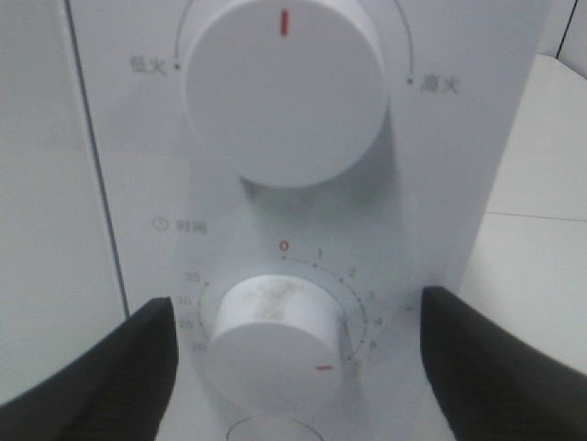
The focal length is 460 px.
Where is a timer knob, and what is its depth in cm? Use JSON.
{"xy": [276, 341], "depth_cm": 11.4}
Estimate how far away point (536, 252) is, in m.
0.356
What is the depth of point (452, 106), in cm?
9.6
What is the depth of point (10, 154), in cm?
11.3
